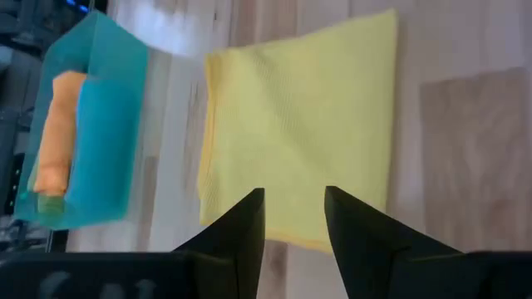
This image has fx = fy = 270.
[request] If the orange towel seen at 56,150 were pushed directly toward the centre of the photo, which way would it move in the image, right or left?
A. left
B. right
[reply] B
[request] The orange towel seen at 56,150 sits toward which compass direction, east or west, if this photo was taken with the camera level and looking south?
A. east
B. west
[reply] A
